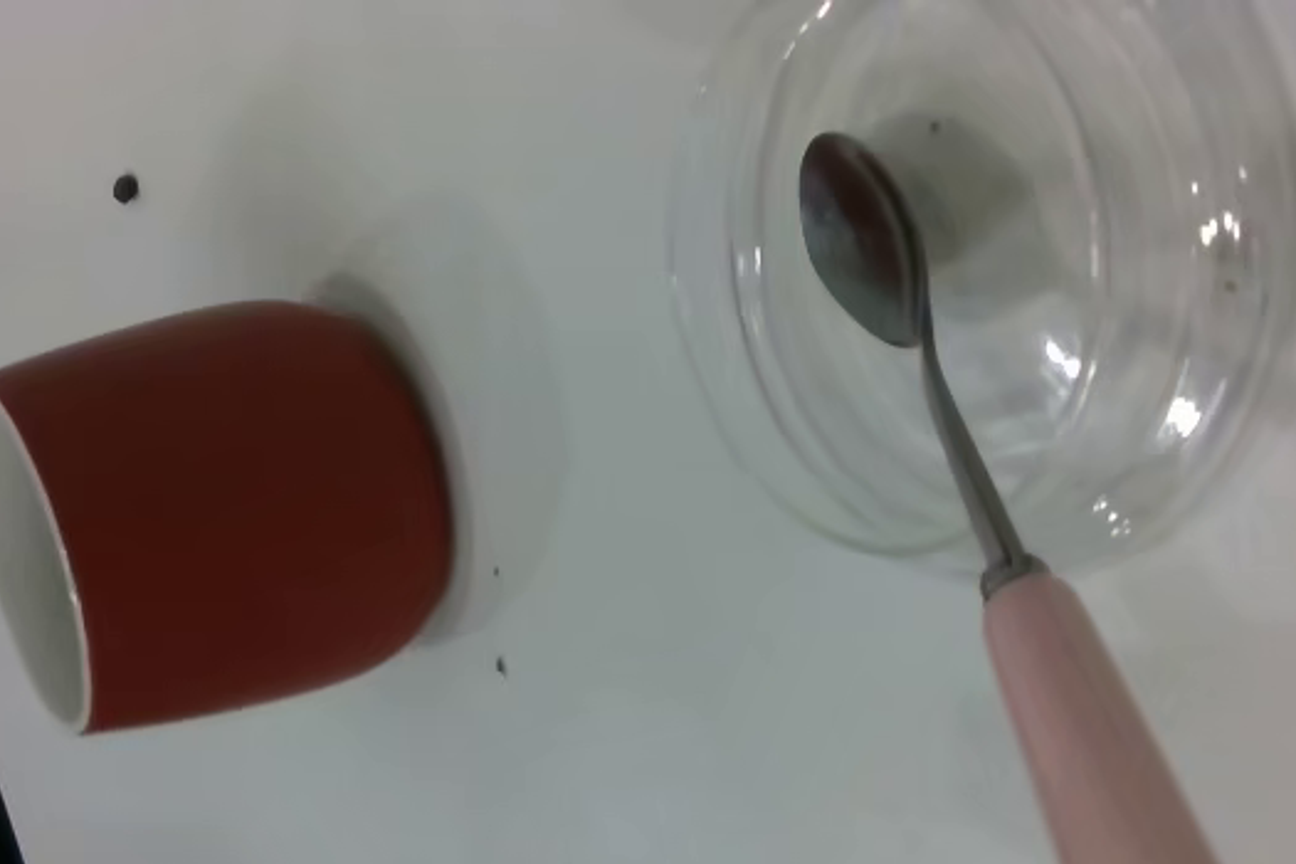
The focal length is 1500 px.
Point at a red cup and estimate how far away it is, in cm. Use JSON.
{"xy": [208, 492], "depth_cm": 30.6}
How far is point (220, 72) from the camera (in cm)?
38.2
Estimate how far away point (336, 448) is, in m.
0.322
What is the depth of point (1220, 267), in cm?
17.8
